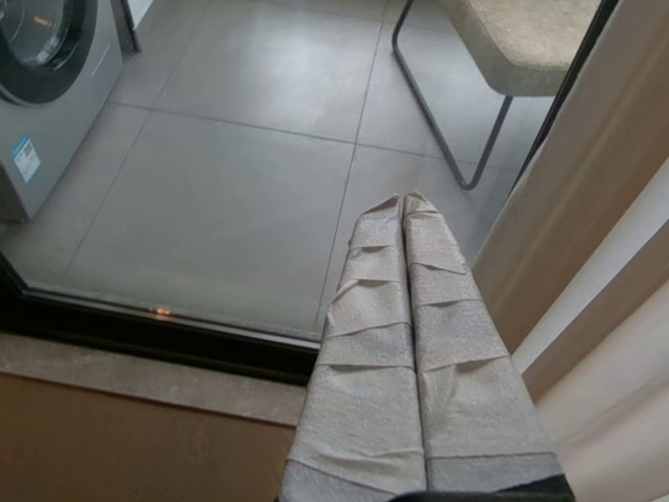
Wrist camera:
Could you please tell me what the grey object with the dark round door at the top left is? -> It is a front-loading washing machine.
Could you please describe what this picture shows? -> The picture shows a gripper with two tape-wrapped fingers pointing toward a grey tiled floor beyond a dark door track, with a washing machine on the left, part of a piece of furniture with a dark metal leg at the top, and curtains on the right.
How far would I have to move to get from the surface at <162, 486> to the surface at <45, 266> in a straight line? -> 56.6 centimeters
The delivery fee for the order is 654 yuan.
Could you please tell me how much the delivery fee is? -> The delivery fee is 654 yuan.
